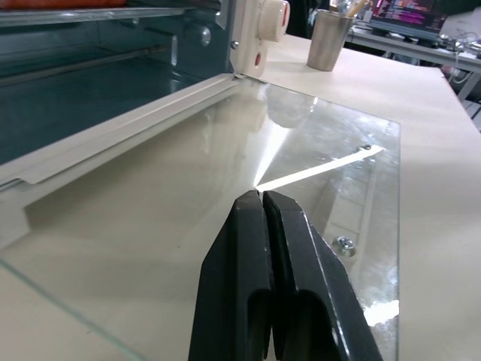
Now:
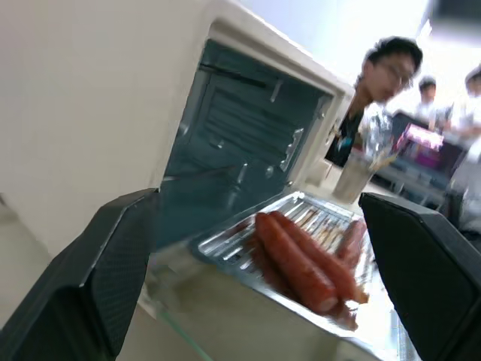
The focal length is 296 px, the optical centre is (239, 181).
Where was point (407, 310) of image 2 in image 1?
on the gripper
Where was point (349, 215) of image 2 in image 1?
[323, 89]
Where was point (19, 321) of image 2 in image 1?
on the gripper
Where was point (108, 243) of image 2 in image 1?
on the gripper
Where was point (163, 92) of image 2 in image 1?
out of view
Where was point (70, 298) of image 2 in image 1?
on the gripper
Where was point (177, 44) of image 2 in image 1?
out of view
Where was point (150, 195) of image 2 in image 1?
on the gripper
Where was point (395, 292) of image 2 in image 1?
on the gripper
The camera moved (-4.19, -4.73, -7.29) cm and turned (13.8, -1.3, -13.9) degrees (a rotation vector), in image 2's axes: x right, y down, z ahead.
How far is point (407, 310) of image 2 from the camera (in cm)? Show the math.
Match in image 1: it moves with the camera, so can't triangulate
Estimated depth ≈ 7.5 cm
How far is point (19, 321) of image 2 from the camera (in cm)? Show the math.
Match in image 1: it moves with the camera, so can't triangulate
Estimated depth ≈ 5.3 cm
